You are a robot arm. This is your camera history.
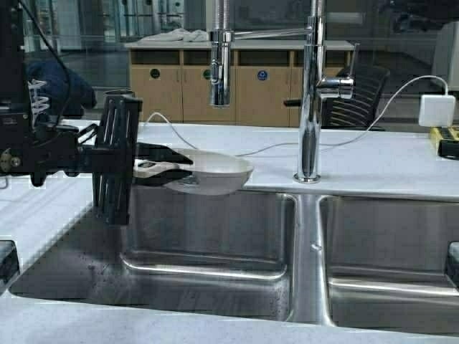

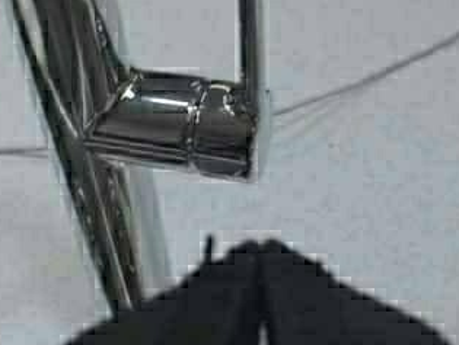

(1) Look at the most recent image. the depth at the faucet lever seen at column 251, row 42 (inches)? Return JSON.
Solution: {"value_in": 13.3}
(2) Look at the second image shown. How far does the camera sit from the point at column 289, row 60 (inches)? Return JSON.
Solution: {"value_in": 25.4}
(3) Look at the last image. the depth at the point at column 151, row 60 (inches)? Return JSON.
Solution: {"value_in": 25.9}
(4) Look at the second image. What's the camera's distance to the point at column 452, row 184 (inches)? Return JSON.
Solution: {"value_in": 21.9}
